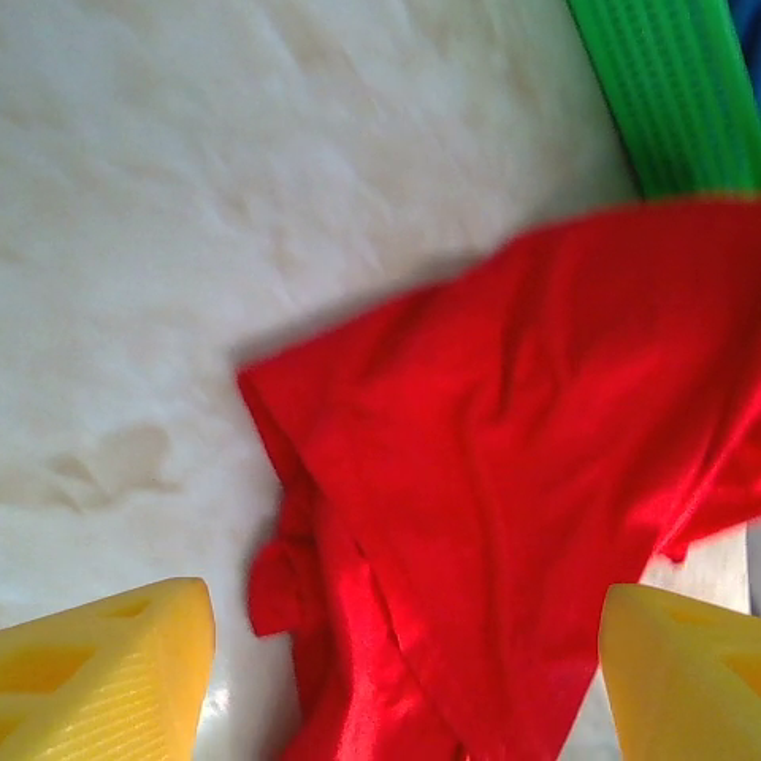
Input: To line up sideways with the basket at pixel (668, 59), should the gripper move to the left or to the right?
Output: right
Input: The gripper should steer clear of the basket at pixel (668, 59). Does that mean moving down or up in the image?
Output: down
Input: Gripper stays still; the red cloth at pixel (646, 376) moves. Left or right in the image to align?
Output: left
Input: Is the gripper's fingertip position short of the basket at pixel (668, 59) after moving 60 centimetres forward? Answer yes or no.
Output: no
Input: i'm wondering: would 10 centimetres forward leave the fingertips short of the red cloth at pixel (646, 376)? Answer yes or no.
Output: yes
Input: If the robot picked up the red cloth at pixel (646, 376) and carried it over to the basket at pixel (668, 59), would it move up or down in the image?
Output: up
